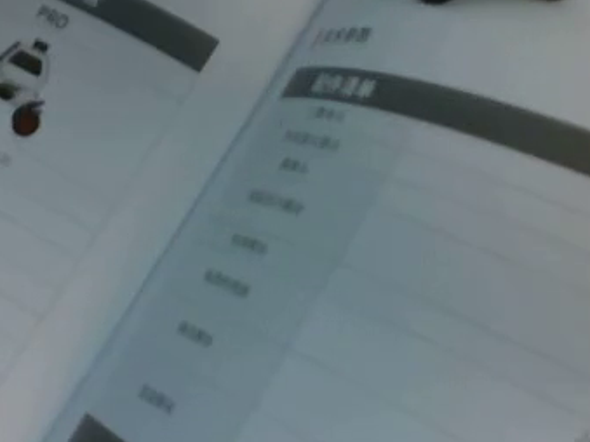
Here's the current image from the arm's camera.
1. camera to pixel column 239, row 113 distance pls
Maybe 0.223 meters.
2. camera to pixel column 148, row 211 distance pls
Maybe 0.221 meters.
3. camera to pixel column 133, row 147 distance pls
Maybe 0.229 meters.
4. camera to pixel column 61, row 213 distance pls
Maybe 0.228 meters.
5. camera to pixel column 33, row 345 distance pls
Maybe 0.218 meters.
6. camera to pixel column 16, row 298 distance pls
Maybe 0.224 meters.
